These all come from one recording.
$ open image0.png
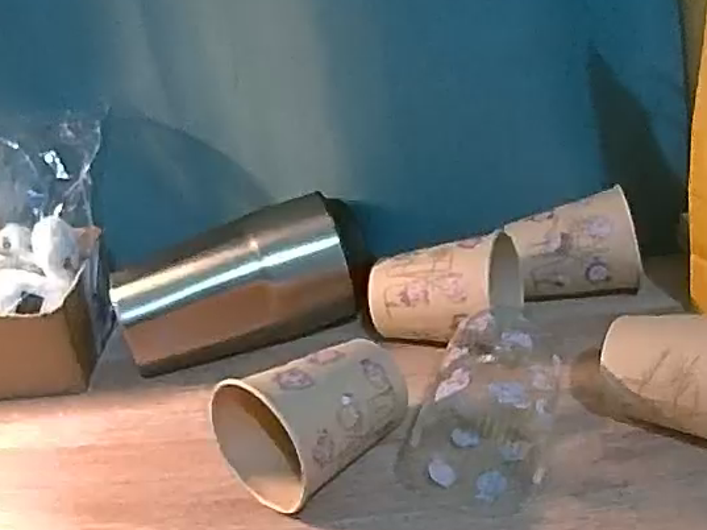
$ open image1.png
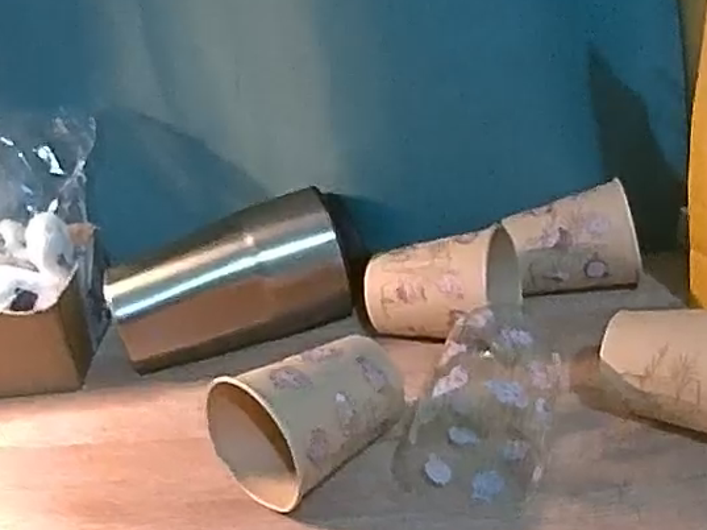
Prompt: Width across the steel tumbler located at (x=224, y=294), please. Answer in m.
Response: 0.075

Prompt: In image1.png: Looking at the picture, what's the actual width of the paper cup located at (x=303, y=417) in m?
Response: 0.059

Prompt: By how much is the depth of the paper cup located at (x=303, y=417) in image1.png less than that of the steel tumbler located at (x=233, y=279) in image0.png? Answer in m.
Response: 0.133

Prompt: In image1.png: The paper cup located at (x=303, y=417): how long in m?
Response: 0.103

